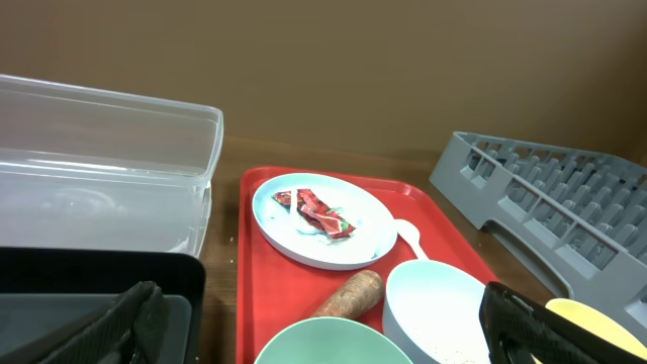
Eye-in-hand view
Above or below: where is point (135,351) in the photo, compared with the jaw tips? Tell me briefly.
Point (135,351) appears below the jaw tips in the photo.
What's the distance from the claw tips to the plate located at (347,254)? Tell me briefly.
Close to 287 mm.
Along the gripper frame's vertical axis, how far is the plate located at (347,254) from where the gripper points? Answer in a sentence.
In the gripper frame, the vertical correction needed to align with the plate located at (347,254) is 167 mm down.
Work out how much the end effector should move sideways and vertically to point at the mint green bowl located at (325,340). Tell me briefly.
About 2 mm right and 139 mm down.
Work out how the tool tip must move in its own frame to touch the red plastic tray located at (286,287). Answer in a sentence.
Move the gripper 36 mm left, 160 mm down and 172 mm forward.
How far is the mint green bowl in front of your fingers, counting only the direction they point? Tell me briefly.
96 mm.
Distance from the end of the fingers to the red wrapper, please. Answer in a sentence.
I estimate 290 mm.
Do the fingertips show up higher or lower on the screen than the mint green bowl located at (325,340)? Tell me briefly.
The fingertips are higher in the picture.
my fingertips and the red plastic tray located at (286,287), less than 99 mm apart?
no
